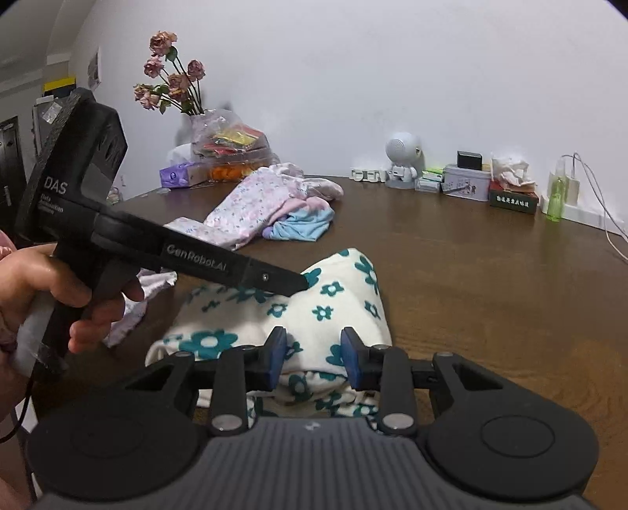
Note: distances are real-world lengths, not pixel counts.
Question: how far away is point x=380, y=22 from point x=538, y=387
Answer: 77.5 centimetres

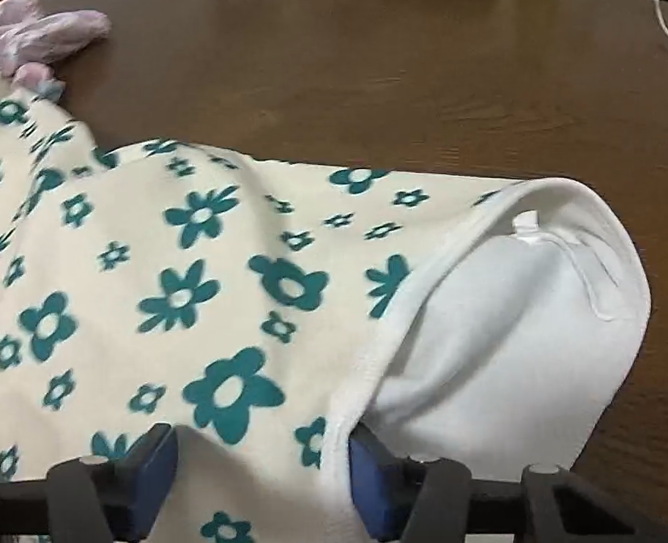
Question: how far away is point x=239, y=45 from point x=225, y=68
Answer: 3.9 centimetres

